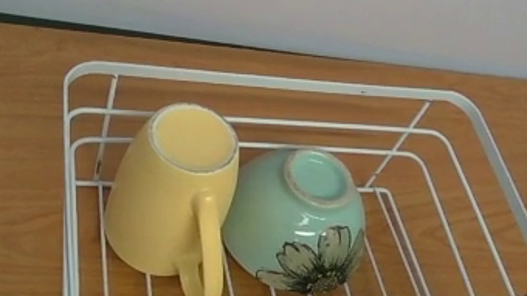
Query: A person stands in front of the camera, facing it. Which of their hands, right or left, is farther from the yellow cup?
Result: left
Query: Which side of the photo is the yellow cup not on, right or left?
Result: right
